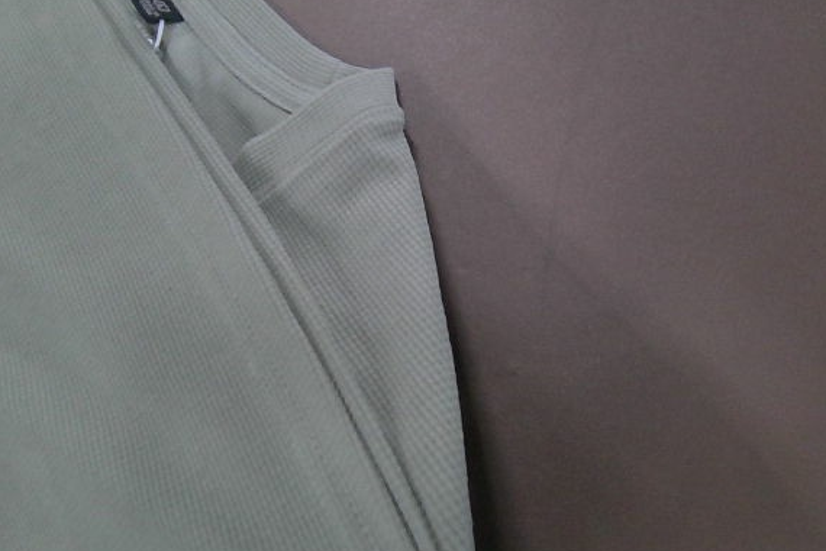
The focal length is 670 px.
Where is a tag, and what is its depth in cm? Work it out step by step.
Pixel: (154, 6)
Edge pixels: (136, 8), (177, 8)
Span in pixels = 177 - 136 = 41 px
Actual span ≈ 1.6 cm
Distance = focal length × actual span / span in pixels = 670 × 1.6 / 41 = 26.1 cm
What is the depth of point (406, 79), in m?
0.224
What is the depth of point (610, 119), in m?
0.207
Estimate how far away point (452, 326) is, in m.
0.209
